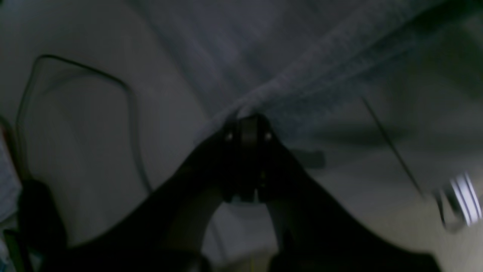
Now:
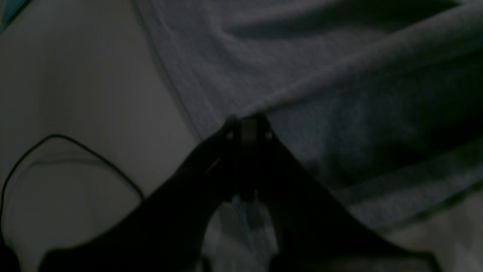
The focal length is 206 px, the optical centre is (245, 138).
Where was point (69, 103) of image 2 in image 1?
[48, 32]
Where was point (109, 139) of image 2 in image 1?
[87, 48]
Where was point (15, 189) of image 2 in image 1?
[37, 125]
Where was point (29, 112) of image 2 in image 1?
[23, 57]
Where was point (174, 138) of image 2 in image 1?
[137, 19]
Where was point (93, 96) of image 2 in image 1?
[63, 15]
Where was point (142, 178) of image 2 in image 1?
[122, 69]
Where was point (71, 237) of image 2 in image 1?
[88, 142]
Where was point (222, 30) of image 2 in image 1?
out of view
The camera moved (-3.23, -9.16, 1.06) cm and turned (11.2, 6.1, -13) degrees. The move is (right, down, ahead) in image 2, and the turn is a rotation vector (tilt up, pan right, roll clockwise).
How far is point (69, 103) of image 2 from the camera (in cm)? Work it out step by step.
Match in image 1: (48, 32)
Lens distortion: too large to triangulate
Estimated depth ≈ 22.8 cm
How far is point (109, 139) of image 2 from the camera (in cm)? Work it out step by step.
Match in image 1: (87, 48)
Lens distortion: small
Corrected for the turn = (87, 48) rotated by (-11.2, -6.1, 13) degrees = (85, 52)
Shift in y = 52 - 139 = -87 px
Pixels from centre = 52 - 138 = -86 px
Depth = (focal length · move down - pixels from centre · move ahead) / shift = (206 · (-9.16) - (-86) · 1.06) / (-87) = (-1886.96 - (-91.16)) / (-87) = -1795.8 / (-87) = 20.6 cm
